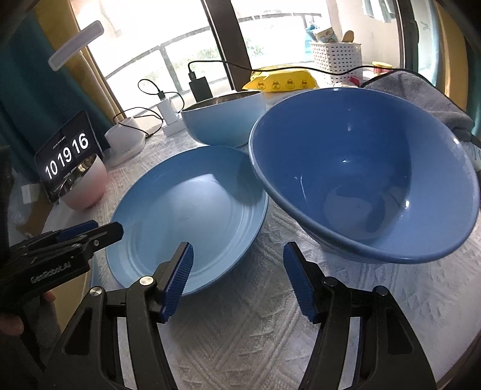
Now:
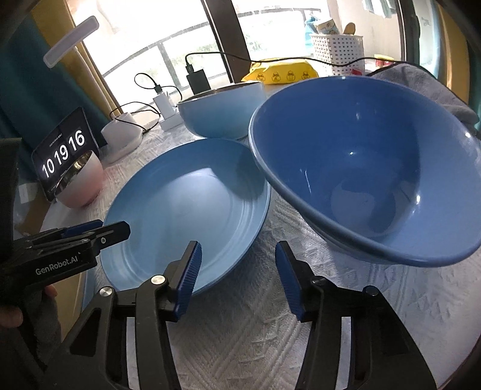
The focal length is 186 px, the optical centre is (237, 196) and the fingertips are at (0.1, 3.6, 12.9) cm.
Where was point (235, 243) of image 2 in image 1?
[235, 244]
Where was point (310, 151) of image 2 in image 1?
[306, 160]
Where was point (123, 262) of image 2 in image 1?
[128, 261]
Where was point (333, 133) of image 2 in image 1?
[328, 142]
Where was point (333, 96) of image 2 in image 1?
[330, 107]
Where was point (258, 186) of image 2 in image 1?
[257, 192]
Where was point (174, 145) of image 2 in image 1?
[177, 151]
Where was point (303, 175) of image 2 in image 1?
[298, 182]
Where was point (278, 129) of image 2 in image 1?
[276, 140]
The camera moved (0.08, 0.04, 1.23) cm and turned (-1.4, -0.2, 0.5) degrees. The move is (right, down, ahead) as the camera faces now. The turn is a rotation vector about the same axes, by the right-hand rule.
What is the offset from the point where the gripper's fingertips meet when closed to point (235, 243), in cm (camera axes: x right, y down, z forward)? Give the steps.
In image 1: (235, 244)
Lens distortion: small
With the camera's turn undone = (235, 244) rotated by (1.4, 0.2, -0.5) degrees = (236, 239)
Disparity in y = 239 - 243 = -4 px, too small to triangulate
Depth ≈ 14.4 cm
Right of the camera ≈ -0.2 cm
Down from the camera ≈ 3.8 cm
From the fingertips = (right, down, depth) - fingertips = (-0.2, 3.8, 14.4) - (0.1, 3.6, 12.9) = (-0.3, 0.2, 1.5) cm
Between the fingers? maybe
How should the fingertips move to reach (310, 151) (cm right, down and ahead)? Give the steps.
In image 1: (306, 160)
Lens distortion: small
With the camera's turn undone = (306, 160) rotated by (1.4, 0.2, -0.5) degrees = (307, 155)
Disparity in y = 155 - 151 = 4 px, too small to triangulate
Depth ≈ 14.2 cm
Right of the camera ≈ 6.0 cm
Down from the camera ≈ -3.7 cm
From the fingertips = (right, down, depth) - fingertips = (6.0, -3.7, 14.2) - (0.1, 3.6, 12.9) = (5.9, -7.3, 1.3) cm
Between the fingers? no
